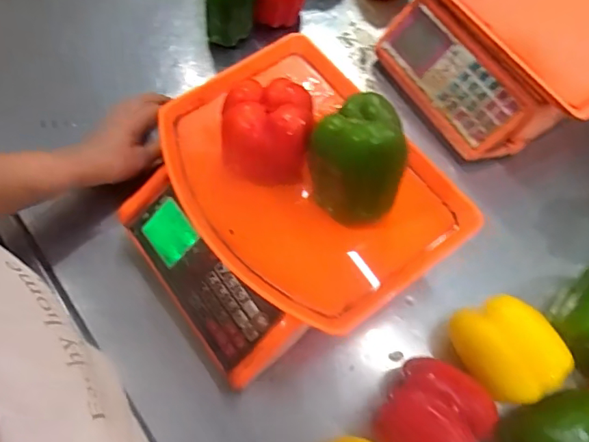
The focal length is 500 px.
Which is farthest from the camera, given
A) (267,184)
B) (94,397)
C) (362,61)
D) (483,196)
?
(362,61)

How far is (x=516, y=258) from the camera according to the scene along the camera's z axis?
1.957 feet

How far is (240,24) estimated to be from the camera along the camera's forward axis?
65.9 cm

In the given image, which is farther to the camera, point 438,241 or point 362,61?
point 362,61

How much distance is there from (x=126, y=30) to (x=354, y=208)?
496mm

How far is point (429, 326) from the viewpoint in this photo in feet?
1.871

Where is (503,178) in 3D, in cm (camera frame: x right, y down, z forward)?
(26.1, -5.3, 64.3)

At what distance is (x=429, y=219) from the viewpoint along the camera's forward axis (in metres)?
0.478

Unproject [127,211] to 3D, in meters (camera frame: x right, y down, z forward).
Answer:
(-0.185, -0.011, 0.549)

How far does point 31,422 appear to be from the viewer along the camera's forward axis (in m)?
0.229

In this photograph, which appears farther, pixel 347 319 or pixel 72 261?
pixel 72 261

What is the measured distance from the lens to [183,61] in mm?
705

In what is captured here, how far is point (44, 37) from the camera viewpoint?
0.713 meters

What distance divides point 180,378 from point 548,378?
353mm

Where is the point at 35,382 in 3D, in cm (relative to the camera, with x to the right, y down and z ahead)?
(-12.9, 8.1, 24.5)

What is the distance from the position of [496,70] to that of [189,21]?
41.9 centimetres

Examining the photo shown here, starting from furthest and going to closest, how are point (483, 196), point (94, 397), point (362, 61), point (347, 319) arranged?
point (362, 61) > point (483, 196) > point (347, 319) > point (94, 397)

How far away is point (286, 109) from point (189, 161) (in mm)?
134

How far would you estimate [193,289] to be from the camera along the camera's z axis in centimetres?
52.0

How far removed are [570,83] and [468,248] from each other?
0.223m

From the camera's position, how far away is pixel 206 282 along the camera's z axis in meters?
0.512

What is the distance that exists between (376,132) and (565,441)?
0.312m
